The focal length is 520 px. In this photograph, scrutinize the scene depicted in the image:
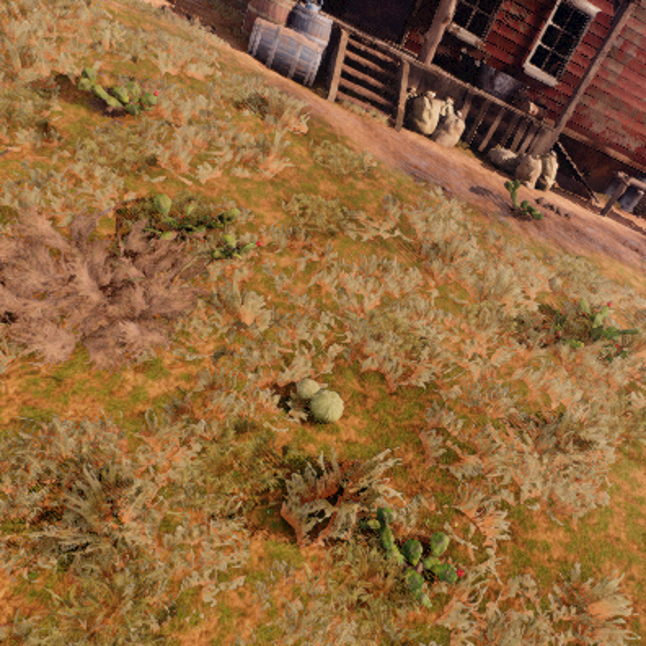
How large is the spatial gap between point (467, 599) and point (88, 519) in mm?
2143

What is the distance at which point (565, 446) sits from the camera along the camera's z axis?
3893 mm

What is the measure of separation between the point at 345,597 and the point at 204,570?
763mm

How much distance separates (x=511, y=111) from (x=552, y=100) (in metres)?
2.26

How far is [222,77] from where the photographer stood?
6.55 m

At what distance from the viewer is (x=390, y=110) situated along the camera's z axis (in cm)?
886

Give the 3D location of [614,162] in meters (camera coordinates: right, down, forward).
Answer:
(7.46, -4.10, 12.48)

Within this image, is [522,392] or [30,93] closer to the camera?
[522,392]

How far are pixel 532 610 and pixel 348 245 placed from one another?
344 cm

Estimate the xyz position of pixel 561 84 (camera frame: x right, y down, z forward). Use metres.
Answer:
(5.51, -5.48, 11.34)

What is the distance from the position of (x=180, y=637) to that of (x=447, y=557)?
62.3 inches

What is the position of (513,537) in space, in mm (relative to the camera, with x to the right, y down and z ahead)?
(1314, 1466, 3446)

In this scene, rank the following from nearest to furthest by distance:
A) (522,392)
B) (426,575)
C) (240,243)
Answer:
(426,575) < (522,392) < (240,243)

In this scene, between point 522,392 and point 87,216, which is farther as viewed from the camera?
point 522,392

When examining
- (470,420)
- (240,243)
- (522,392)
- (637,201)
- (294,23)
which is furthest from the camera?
(637,201)

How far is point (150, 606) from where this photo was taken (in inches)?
108

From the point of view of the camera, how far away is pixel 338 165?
5.93 m

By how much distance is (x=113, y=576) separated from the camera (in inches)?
106

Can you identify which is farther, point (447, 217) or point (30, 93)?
point (447, 217)

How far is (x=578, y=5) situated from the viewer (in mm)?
10434

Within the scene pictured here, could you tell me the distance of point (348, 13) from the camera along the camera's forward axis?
46.4ft

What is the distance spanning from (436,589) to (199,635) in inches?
51.4

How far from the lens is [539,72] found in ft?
36.6
